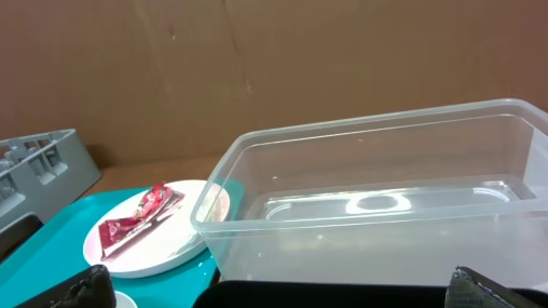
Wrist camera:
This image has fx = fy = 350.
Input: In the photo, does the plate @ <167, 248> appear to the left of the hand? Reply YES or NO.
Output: YES.
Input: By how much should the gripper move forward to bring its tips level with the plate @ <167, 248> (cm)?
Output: About 26.3 centimetres.
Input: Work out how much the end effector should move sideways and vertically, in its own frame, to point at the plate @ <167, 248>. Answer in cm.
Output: 13.5 centimetres left and 20.3 centimetres down.
